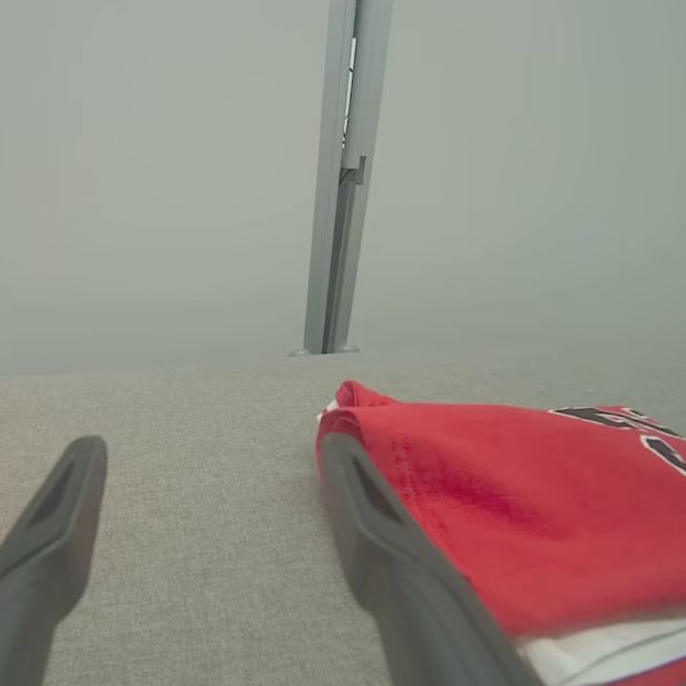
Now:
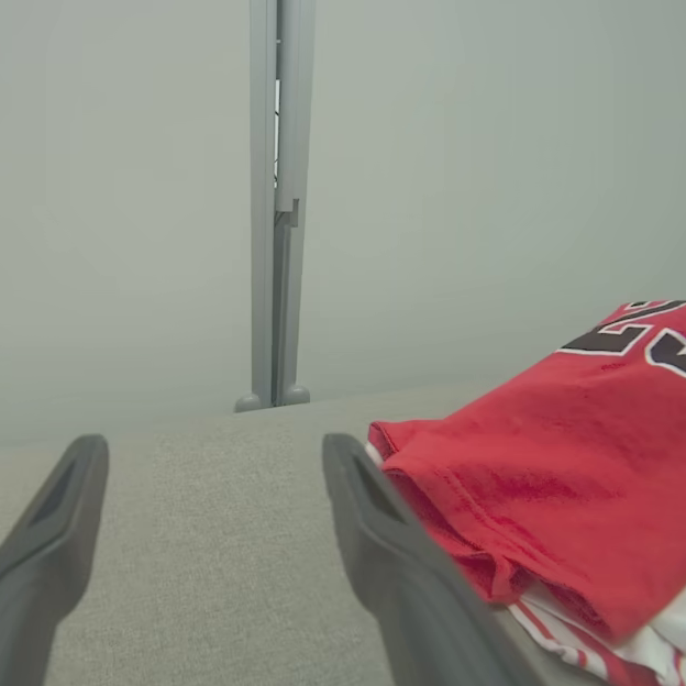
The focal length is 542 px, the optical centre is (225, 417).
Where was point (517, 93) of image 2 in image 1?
[596, 60]
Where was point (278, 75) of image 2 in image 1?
[355, 33]
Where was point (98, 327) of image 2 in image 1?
[162, 273]
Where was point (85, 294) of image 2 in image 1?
[152, 240]
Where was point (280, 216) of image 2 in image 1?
[346, 173]
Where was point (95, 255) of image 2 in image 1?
[164, 203]
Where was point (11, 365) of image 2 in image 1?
[79, 305]
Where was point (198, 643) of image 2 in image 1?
[257, 524]
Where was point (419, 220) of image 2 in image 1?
[484, 185]
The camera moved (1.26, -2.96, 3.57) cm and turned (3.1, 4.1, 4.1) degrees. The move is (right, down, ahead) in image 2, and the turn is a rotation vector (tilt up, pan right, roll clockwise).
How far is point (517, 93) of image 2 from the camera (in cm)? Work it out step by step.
In image 1: (596, 60)
Lens distortion: too large to triangulate
Depth ≈ 66.1 cm
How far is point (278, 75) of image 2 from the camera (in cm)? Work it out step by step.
In image 1: (355, 33)
Lens distortion: too large to triangulate
Depth ≈ 61.0 cm
